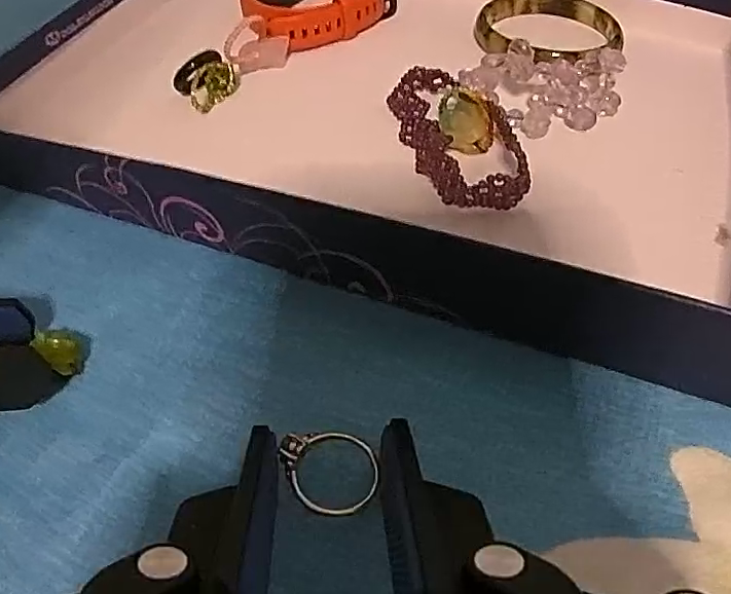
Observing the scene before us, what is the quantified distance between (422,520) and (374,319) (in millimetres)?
75

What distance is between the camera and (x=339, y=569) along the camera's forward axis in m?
0.120

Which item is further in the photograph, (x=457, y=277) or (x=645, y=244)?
(x=645, y=244)

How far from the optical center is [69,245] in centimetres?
19.0

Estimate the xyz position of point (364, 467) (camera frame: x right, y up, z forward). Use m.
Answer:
(0.000, -0.037, 0.134)

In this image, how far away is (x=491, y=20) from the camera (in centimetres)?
25.0

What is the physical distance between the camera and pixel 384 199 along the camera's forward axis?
0.186 meters

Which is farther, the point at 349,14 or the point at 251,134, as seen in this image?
the point at 349,14

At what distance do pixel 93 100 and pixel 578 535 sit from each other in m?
0.246

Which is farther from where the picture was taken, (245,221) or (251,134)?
(251,134)

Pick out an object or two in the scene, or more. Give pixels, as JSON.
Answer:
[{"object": "silver ring", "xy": [337, 474]}]

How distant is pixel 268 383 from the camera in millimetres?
150

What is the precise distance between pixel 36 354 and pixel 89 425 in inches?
0.90

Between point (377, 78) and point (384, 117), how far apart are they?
0.087ft

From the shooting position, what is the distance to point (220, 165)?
0.675ft

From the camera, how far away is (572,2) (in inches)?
9.71

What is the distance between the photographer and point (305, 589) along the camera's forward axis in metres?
0.118

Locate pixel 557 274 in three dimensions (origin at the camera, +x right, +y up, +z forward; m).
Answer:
(0.040, 0.004, 0.126)
